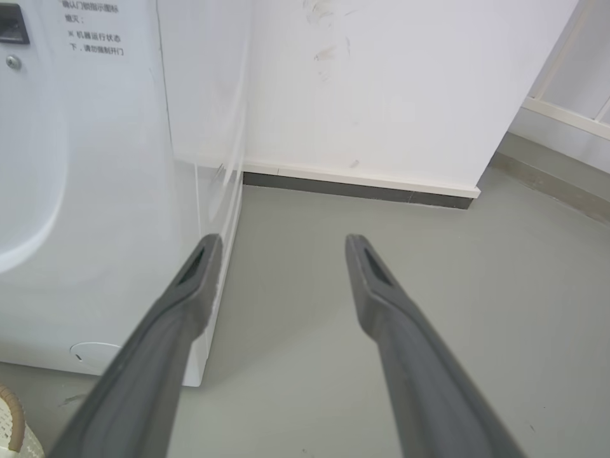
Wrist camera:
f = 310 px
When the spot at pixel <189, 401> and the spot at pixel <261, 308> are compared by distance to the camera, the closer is the spot at pixel <189, 401>.
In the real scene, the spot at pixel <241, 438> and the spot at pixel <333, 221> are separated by 0.554 m, point to point.
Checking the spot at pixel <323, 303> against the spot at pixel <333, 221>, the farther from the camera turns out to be the spot at pixel <333, 221>.
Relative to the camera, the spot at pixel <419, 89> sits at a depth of 0.767 m.
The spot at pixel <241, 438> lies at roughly 0.439 m from the camera.
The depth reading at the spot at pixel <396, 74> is 0.746 m.
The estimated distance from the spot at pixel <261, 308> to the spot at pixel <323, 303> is 0.126 m.
